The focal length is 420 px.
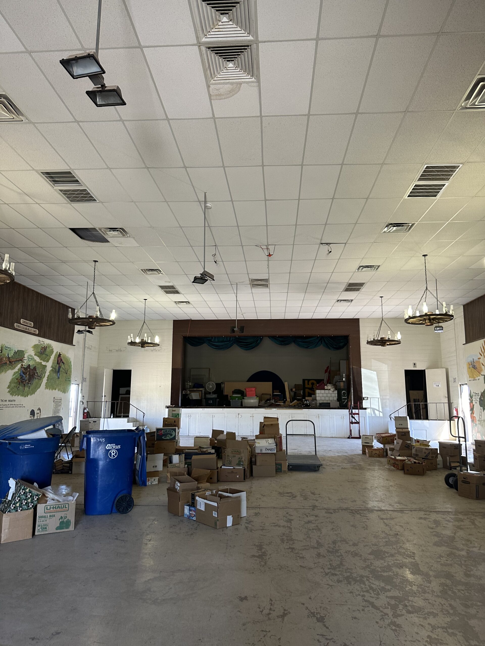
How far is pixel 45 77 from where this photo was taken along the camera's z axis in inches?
149

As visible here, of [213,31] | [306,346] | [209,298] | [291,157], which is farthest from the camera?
[306,346]

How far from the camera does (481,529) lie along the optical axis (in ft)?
15.8

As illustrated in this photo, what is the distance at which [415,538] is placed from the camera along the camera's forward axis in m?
4.52

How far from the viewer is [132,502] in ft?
17.7

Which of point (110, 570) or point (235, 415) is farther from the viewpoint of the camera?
point (235, 415)

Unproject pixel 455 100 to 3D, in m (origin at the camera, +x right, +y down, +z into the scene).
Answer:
(2.05, -2.14, 4.00)

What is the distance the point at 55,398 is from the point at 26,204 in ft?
25.9

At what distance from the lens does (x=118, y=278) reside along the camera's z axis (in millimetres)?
10344

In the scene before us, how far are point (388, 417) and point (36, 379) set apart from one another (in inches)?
456

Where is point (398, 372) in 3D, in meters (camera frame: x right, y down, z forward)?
(5.74, 1.80, 15.27)

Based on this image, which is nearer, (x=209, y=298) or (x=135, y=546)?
(x=135, y=546)

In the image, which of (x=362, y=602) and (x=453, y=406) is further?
(x=453, y=406)

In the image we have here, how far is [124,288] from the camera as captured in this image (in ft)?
37.1

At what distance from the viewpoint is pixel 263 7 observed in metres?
3.04

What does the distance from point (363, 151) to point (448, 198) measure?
192 centimetres

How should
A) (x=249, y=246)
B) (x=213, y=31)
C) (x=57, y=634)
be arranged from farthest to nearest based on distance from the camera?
(x=249, y=246) > (x=213, y=31) > (x=57, y=634)

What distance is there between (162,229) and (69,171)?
6.58 feet

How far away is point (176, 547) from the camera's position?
164 inches

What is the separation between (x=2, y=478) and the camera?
505cm

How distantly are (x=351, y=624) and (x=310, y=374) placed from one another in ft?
51.1

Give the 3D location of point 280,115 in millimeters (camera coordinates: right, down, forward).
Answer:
(380, -2105, 4215)

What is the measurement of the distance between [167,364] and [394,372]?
28.0 feet
